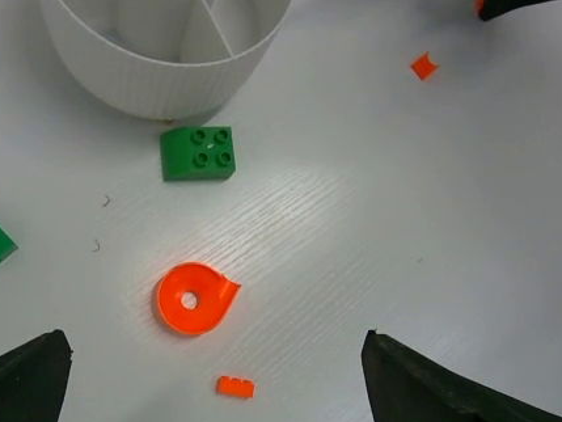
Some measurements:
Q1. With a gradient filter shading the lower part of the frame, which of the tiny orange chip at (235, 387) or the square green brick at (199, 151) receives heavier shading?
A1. the tiny orange chip

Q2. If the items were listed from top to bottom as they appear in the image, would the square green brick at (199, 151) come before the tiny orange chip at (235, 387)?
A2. yes

